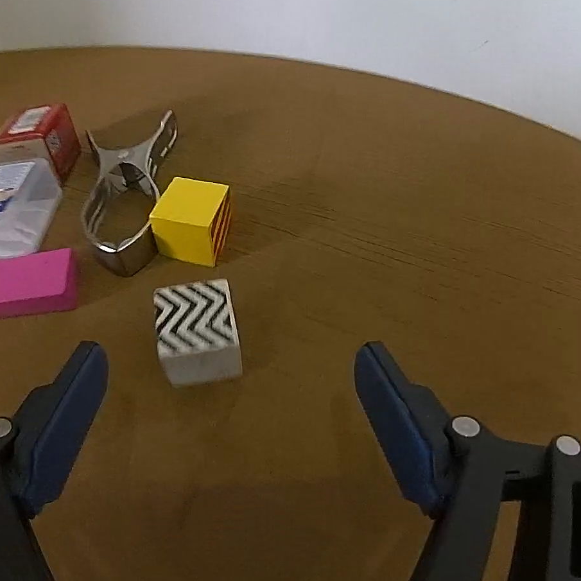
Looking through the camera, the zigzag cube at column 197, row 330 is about 13cm away.
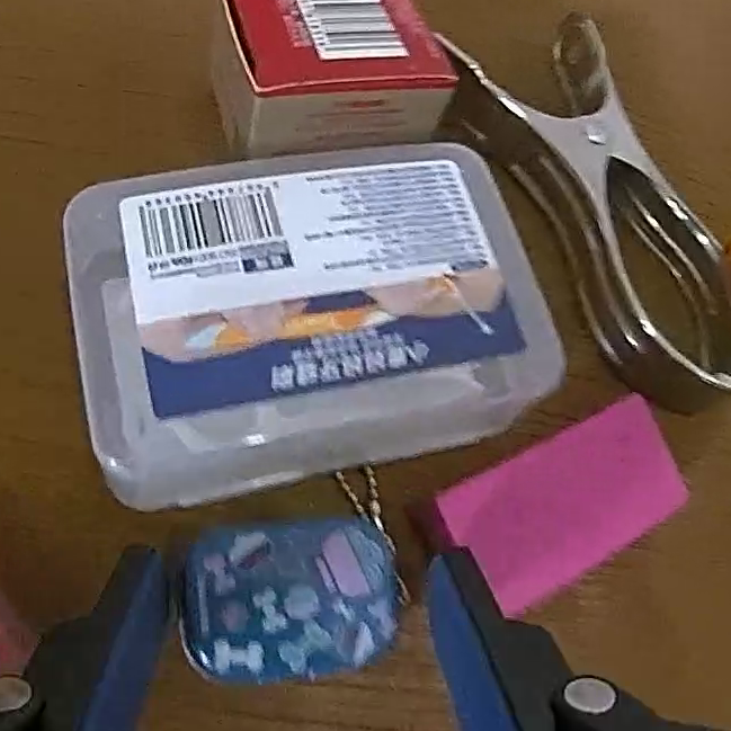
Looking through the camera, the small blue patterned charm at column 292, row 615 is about 11cm away.
